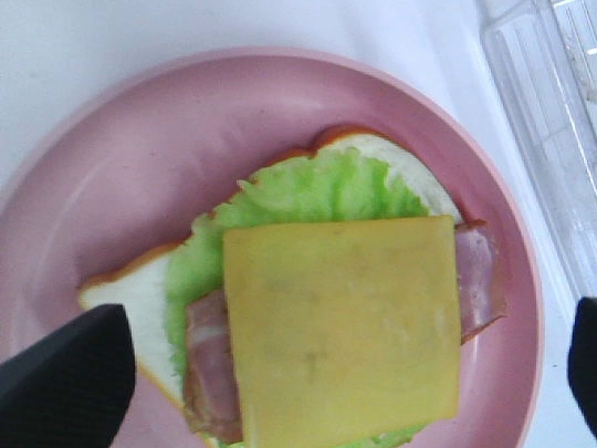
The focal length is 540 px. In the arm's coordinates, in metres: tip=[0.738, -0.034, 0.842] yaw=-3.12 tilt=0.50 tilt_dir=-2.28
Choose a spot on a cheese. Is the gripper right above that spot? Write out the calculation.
Cheese: at (345, 308)
Where the gripper would land: (279, 289)
Error right in the image ≈ 0.023 m
Error up in the image ≈ -0.007 m
Image right, in the arm's axes = (cos(yaw), sin(yaw)) = (cos(-3.12), sin(-3.12)) = (-1.000, -0.022)
Image up, in the arm's axes = (-sin(yaw), cos(yaw)) = (0.022, -1.000)
Move = error right * image right + error up * image up = 0.023 * (-1.000, -0.022) + (-0.007) * (0.022, -1.000) = (-0.023, 0.006) m
Target = tip + move = (0.738, -0.034) + (-0.023, 0.006) = (0.715, -0.028) m
Distance to move = sqrt((-0.023)^2 + 0.006^2) = 0.024 m
Lined up (within 0.02 m)? 0.024 >= 0.02, so no
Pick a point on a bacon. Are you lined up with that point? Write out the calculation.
Bacon: at (212, 413)
Where the gripper would land: (279, 289)
Error right in the image ≈ -0.020 m
Error up in the image ≈ -0.041 m
Image right, in the arm's axes = (cos(yaw), sin(yaw)) = (cos(-3.12), sin(-3.12)) = (-1.000, -0.022)
Image up, in the arm's axes = (-sin(yaw), cos(yaw)) = (0.022, -1.000)
Move = error right * image right + error up * image up = -0.020 * (-1.000, -0.022) + (-0.041) * (0.022, -1.000) = (0.019, 0.041) m
Target = tip + move = (0.738, -0.034) + (0.019, 0.041) = (0.757, 0.007) m
Distance to move = sqrt(0.019^2 + 0.041^2) = 0.045 m
Lined up (within 0.02 m)? 0.045 >= 0.02, so no
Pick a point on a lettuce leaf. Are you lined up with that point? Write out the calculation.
Lettuce leaf: at (330, 186)
Where the gripper would land: (279, 289)
Error right in the image ≈ 0.021 m
Error up in the image ≈ 0.035 m
Image right, in the arm's axes = (cos(yaw), sin(yaw)) = (cos(-3.12), sin(-3.12)) = (-1.000, -0.022)
Image up, in the arm's axes = (-sin(yaw), cos(yaw)) = (0.022, -1.000)
Move = error right * image right + error up * image up = 0.021 * (-1.000, -0.022) + 0.035 * (0.022, -1.000) = (-0.020, -0.035) m
Target = tip + move = (0.738, -0.034) + (-0.020, -0.035) = (0.718, -0.069) m
Distance to move = sqrt((-0.020)^2 + (-0.035)^2) = 0.040 m
Lined up (within 0.02 m)? 0.040 >= 0.02, so no
